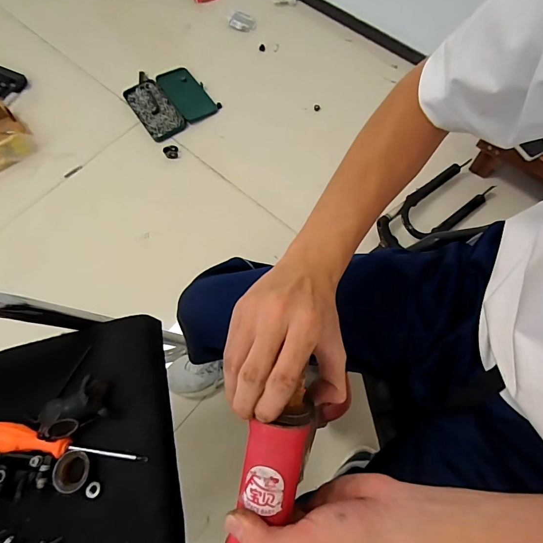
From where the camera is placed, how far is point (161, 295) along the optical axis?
1063 mm

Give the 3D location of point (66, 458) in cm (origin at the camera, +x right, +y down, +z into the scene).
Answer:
(-24.1, 22.2, 46.4)

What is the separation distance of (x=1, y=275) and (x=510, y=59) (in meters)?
1.235

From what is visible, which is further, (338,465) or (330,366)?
(338,465)

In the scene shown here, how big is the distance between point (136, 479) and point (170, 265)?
0.692 m

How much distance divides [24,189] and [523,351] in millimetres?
1325

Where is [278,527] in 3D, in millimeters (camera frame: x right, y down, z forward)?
(6, 174, 253)

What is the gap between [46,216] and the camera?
1.123 m

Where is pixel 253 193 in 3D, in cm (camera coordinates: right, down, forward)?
(-5.2, -24.2, 112.5)

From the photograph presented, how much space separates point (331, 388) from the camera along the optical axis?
285 millimetres

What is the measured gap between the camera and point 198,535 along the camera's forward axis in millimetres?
827

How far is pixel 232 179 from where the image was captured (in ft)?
3.738

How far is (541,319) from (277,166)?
1009mm

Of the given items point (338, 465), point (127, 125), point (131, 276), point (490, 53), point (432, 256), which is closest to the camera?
point (490, 53)

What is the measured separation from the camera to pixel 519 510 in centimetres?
25.7

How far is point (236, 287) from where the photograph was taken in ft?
1.546

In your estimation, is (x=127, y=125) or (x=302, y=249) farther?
(x=127, y=125)

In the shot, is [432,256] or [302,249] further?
[432,256]

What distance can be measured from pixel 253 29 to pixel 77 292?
1087 millimetres

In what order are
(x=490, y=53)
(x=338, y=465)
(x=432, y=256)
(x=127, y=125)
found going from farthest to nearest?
(x=127, y=125), (x=338, y=465), (x=432, y=256), (x=490, y=53)

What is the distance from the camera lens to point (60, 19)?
1347mm

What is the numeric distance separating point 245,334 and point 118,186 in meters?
0.998

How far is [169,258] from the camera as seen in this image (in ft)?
3.573
